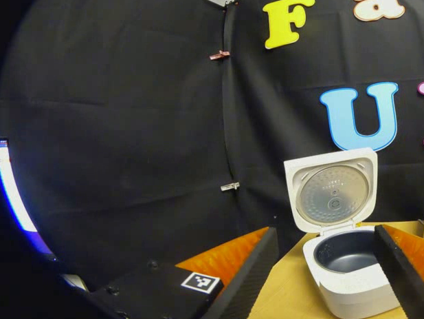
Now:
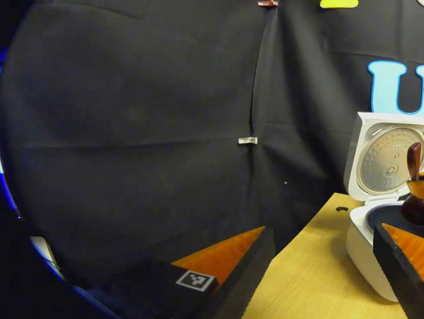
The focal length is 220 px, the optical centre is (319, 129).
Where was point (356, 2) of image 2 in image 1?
[296, 35]
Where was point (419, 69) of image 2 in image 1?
[370, 89]
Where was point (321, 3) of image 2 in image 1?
[266, 45]
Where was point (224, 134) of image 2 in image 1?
[207, 184]
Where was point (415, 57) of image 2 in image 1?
[364, 78]
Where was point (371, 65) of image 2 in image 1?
[323, 97]
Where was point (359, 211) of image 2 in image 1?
[311, 243]
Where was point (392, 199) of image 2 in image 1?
[348, 227]
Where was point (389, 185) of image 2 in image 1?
[340, 216]
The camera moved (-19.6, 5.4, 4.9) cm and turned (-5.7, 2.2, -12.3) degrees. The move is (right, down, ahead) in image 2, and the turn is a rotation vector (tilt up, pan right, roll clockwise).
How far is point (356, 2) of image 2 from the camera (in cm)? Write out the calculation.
Match in image 1: (296, 35)
Lens distortion: too large to triangulate
Depth by eye ≈ 87.5 cm
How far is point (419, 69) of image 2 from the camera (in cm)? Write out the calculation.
Match in image 1: (370, 89)
Lens distortion: too large to triangulate
Depth by eye ≈ 83.1 cm
